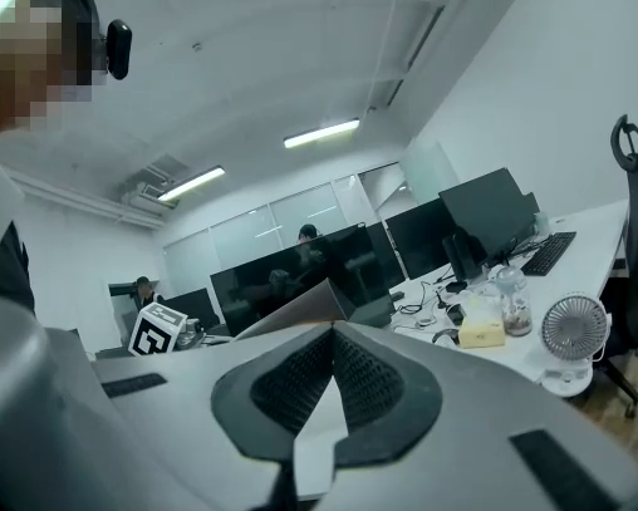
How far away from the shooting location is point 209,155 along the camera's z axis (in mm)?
3012

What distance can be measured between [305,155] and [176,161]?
2.426 metres

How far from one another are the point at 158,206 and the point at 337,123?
3.496 meters

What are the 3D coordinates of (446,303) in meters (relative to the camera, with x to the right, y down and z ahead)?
(0.508, 0.207, 0.671)

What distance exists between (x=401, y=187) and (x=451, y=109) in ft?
5.173

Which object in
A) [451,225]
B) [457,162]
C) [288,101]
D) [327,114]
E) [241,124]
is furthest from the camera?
[327,114]

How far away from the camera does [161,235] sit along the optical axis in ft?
10.537

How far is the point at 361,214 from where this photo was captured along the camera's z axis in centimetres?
311.2

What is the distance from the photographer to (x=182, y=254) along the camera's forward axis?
3.199 meters

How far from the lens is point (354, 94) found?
8.438ft

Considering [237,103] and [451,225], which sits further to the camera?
[237,103]

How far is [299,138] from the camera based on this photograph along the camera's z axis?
2325 mm

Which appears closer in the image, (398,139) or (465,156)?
(465,156)

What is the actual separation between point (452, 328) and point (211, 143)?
153.47 inches

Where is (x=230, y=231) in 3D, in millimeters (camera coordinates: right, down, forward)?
(-1554, -389, 3167)

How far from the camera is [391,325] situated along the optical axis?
2.579 ft

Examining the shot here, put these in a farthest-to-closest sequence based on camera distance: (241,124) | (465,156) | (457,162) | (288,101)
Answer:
(241,124) > (288,101) > (457,162) > (465,156)

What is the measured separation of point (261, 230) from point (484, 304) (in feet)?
10.189

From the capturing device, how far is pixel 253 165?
311.8cm

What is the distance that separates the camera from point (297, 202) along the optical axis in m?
3.134

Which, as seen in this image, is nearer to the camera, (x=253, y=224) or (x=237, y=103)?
(x=237, y=103)

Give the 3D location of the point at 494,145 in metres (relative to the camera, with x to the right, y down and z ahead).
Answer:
(1.963, -1.183, 1.389)

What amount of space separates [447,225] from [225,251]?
3259 mm
